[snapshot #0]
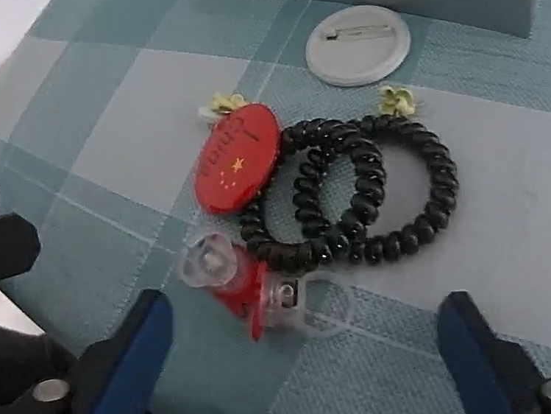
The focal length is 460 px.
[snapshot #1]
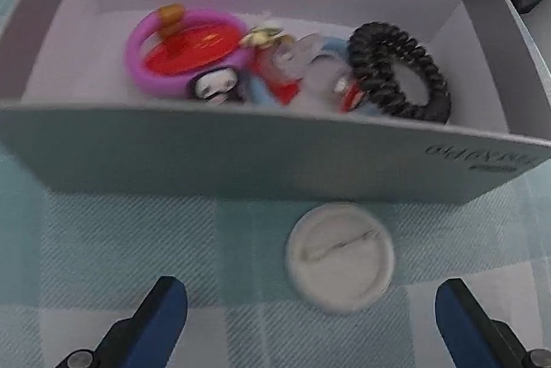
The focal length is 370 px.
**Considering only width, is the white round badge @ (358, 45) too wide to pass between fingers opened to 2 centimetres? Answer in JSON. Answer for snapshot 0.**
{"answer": true}

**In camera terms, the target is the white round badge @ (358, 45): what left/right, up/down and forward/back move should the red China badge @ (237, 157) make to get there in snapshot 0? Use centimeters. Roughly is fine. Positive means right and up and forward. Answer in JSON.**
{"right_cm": 4, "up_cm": 5, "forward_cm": 2}

